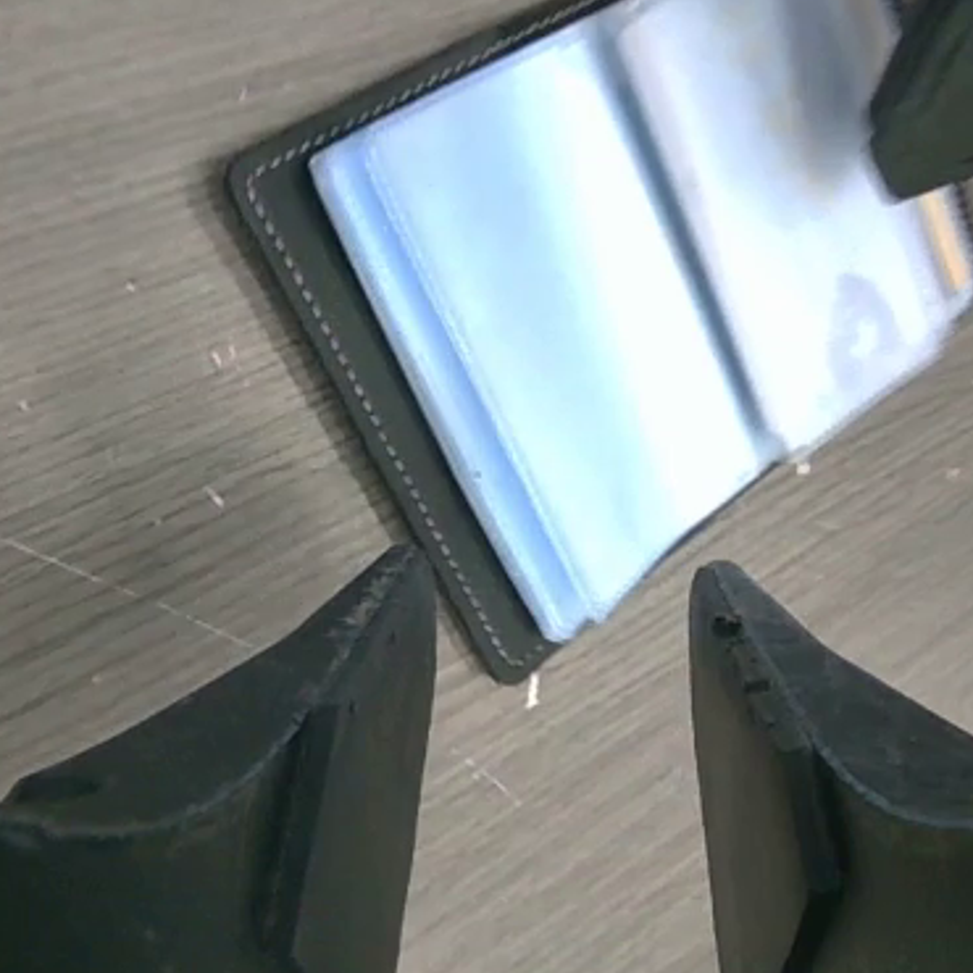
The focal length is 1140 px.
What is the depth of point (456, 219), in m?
0.190
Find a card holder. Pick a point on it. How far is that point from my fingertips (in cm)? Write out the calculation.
Where the fingertips would meet: at (556, 580), depth ≈ 14.9 cm
Card holder: at (587, 358), depth ≈ 20.7 cm
Ahead = object depth - fingertip depth = 20.7 - 14.9 = 5.8 cm
Right of the fingertips ≈ 0.5 cm
Down from the fingertips ≈ -3.3 cm
Distance = √(ahead² + right² + down²) = √(5.8² + 0.5² + (-3.3)²) = 6.7 cm
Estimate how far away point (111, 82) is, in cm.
17.0
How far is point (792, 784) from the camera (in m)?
0.078
